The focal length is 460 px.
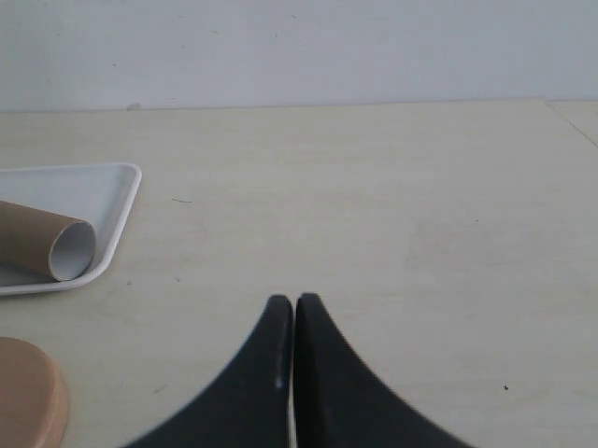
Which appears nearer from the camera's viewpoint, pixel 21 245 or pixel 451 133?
pixel 21 245

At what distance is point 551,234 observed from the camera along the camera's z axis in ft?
1.37

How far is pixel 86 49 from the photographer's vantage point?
0.62m

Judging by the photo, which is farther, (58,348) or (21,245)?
(21,245)

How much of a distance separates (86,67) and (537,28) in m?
0.60

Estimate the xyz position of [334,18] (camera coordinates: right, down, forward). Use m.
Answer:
(0.048, -0.241, 0.597)

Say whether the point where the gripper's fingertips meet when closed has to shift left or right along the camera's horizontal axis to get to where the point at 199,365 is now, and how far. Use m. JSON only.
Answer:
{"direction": "left", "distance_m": 0.066}

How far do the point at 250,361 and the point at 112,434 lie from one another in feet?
0.80

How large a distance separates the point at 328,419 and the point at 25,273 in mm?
393

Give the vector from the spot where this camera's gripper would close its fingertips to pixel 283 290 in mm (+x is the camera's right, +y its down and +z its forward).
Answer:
(-11, 37, 248)

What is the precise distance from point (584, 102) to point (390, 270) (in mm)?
473

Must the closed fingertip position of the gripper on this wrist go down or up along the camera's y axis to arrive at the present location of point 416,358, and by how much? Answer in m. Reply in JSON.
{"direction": "down", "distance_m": 0.072}

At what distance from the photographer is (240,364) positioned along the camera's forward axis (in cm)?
8.2

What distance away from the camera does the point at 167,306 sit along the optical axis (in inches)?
14.09

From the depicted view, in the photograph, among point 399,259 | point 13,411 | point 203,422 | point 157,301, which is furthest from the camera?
point 399,259

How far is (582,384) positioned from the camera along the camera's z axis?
0.966 feet

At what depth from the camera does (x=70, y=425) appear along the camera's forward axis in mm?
282

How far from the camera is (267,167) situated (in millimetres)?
529

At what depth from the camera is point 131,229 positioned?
44.0 centimetres

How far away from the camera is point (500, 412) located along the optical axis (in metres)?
0.28

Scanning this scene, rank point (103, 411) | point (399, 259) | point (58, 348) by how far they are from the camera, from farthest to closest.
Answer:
point (399, 259), point (58, 348), point (103, 411)

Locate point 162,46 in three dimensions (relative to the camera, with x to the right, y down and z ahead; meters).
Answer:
(-0.180, -0.211, 0.616)

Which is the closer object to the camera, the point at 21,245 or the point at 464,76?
the point at 21,245

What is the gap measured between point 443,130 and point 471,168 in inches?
3.85

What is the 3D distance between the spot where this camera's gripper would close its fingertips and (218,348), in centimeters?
22.2

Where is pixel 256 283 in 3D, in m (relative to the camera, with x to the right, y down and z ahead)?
(-0.034, 0.064, 0.376)

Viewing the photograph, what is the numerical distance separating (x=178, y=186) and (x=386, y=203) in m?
0.22
